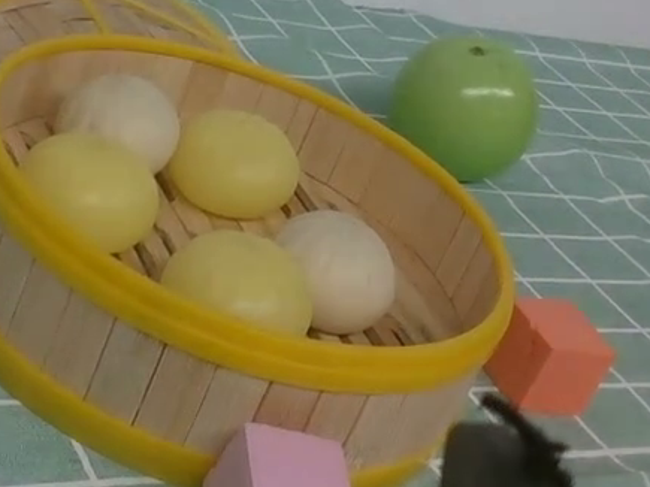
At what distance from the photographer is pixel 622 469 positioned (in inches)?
22.84

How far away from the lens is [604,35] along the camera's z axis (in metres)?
1.121

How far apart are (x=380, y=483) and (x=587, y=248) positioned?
0.314 metres

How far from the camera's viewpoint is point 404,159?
2.030ft

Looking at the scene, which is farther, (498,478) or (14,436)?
(14,436)

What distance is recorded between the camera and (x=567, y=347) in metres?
0.582

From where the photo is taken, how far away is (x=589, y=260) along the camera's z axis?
2.457 ft

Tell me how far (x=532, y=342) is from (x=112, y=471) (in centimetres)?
20.9

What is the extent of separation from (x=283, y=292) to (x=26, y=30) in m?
0.259

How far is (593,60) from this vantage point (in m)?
1.089

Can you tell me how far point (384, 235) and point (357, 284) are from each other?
3.48 inches

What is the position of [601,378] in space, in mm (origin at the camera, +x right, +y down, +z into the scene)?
(114, 56, 592)

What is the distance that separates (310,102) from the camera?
0.625 metres

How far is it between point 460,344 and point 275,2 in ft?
1.572

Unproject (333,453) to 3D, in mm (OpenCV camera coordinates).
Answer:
(2, 68, 448)

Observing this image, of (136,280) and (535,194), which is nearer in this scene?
(136,280)

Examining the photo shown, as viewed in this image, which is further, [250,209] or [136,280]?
[250,209]

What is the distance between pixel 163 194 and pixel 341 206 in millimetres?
89

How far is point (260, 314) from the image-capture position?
0.467m

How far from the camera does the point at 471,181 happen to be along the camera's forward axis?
0.771 m

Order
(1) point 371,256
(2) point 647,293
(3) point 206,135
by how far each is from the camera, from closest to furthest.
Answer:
(1) point 371,256, (3) point 206,135, (2) point 647,293

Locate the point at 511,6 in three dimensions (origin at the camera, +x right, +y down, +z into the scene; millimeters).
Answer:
(140, -181, 1050)

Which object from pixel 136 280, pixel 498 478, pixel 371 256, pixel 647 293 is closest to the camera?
pixel 498 478
